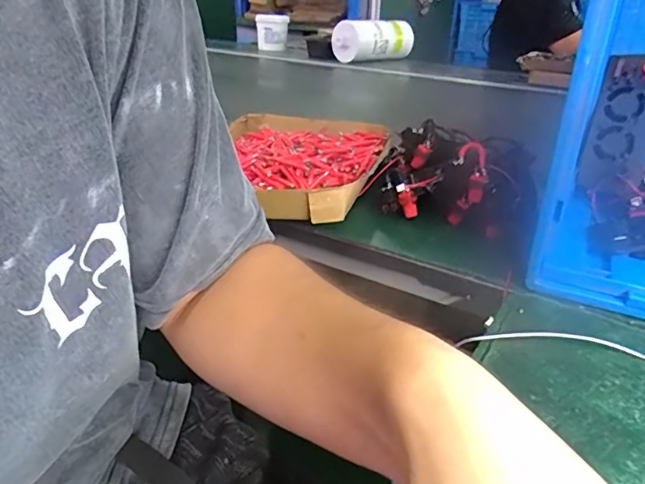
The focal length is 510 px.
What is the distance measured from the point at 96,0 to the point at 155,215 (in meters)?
0.11

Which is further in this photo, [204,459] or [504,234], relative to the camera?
[504,234]

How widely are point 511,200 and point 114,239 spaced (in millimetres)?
369

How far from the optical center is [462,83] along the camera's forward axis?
160.0 centimetres

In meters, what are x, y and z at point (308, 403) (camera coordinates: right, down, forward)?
(-0.006, 0.069, 0.220)

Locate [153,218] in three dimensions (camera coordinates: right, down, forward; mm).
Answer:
(-90, -12, 272)

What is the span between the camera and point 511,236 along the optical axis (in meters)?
0.49

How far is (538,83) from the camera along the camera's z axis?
4.636 ft

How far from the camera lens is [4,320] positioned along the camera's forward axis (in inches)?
8.39

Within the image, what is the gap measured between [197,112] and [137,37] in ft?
0.17

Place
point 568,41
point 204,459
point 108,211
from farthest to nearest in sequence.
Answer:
point 568,41, point 204,459, point 108,211

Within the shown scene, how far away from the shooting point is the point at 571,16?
168.1 cm

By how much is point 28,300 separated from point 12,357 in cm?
2.6

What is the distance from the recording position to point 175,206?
0.894 feet

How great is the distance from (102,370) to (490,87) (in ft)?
4.81

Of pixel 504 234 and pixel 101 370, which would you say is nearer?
pixel 101 370

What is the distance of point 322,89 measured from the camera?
1.80 meters

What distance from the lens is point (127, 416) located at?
13.79 inches

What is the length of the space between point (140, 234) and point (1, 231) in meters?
0.08

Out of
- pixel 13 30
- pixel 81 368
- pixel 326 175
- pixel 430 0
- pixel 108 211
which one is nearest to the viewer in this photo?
pixel 13 30

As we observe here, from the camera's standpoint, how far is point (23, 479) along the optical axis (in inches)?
9.98

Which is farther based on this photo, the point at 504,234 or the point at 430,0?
the point at 430,0

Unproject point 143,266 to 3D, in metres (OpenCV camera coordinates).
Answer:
(-0.100, 0.014, 0.285)
